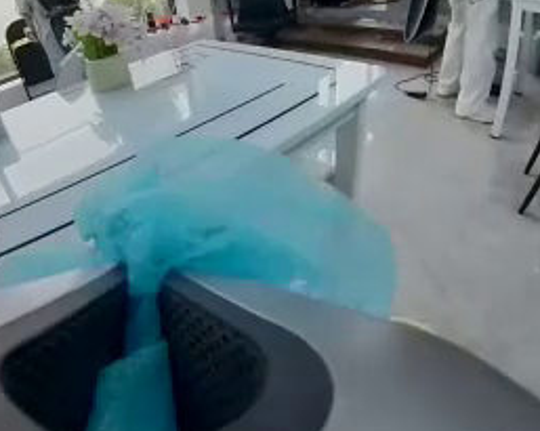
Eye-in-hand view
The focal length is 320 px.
Looking through the camera, the white table near (114, 137) is about 45.6cm away.
In this photo, of point (127, 80) and point (339, 93), the more distant one is point (127, 80).
The distance of point (198, 3) from the white table near (114, 137) is about 316.5cm.
Of point (101, 47) and point (198, 3), the one sitting further away is point (198, 3).
